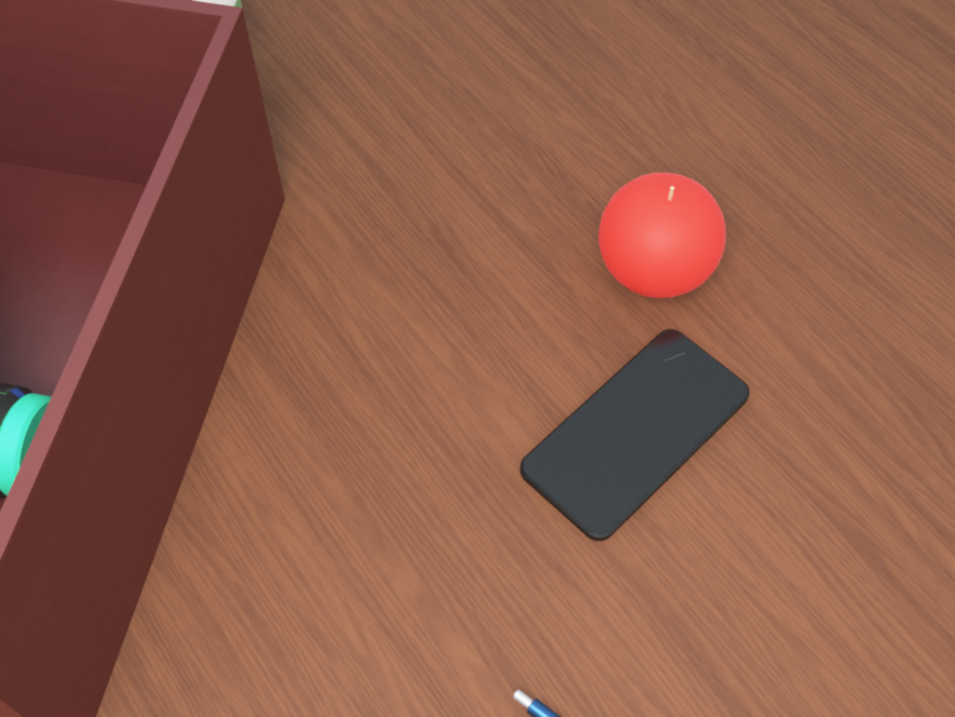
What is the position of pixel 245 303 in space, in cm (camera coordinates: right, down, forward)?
(-15.0, -3.5, 75.2)

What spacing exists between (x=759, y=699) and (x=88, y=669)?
35.2 cm

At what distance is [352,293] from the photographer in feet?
2.49

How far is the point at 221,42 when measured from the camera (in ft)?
2.10

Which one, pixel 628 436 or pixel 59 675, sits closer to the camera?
pixel 59 675

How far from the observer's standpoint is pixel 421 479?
0.69 metres

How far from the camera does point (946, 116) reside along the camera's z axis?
83.9 cm

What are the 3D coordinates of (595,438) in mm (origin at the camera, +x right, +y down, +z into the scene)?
(70, 48, 694)

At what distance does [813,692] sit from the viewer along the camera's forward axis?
0.62 meters

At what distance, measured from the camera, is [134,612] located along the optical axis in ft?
2.12

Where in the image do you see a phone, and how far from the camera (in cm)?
(633, 434), 69.6 cm

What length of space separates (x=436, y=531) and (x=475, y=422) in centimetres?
7.5

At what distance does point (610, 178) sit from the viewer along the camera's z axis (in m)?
0.81

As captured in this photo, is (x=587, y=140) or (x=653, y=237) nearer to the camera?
(x=653, y=237)

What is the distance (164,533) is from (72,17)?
0.997ft

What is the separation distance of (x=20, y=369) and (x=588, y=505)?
0.36 m

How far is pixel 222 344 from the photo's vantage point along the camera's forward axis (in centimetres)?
71.9

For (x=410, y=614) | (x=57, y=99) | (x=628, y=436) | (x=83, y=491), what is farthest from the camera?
(x=57, y=99)
